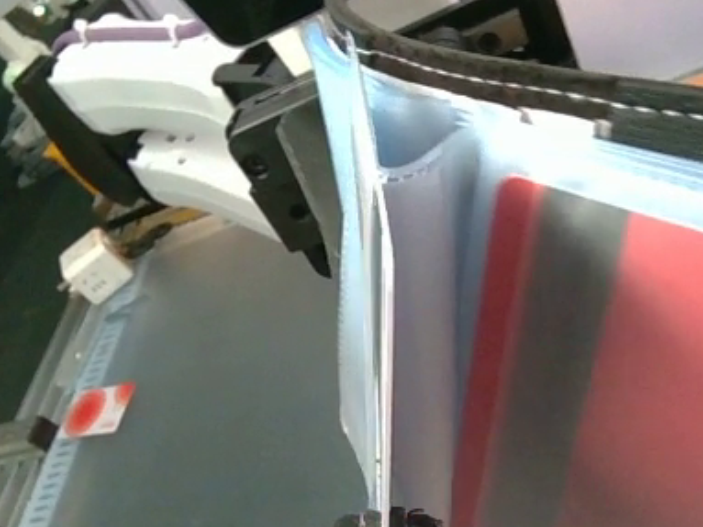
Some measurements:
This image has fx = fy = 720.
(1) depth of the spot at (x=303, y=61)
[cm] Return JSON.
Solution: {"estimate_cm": 21.0}
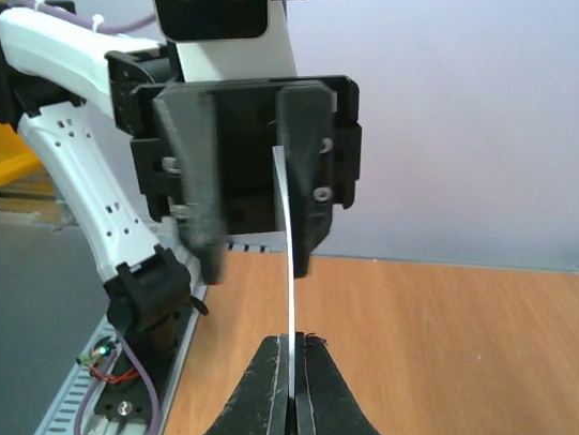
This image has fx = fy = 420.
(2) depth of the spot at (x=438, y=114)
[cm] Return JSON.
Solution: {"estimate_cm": 67.3}
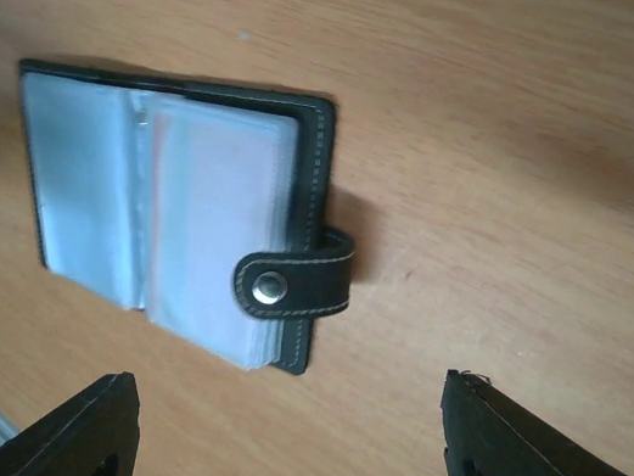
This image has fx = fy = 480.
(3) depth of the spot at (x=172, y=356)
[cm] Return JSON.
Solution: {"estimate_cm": 22.1}
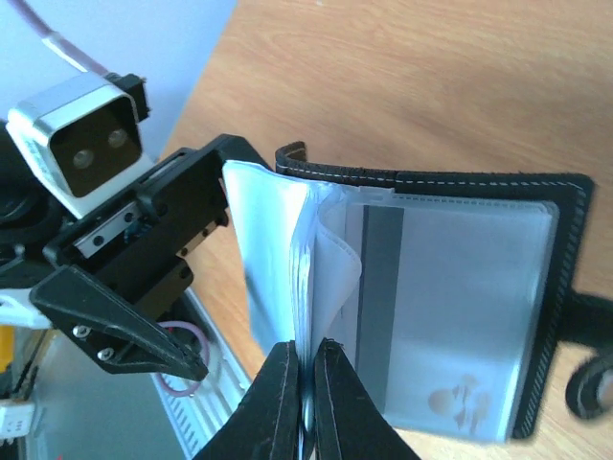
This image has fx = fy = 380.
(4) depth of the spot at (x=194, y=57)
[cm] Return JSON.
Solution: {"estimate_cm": 66.7}
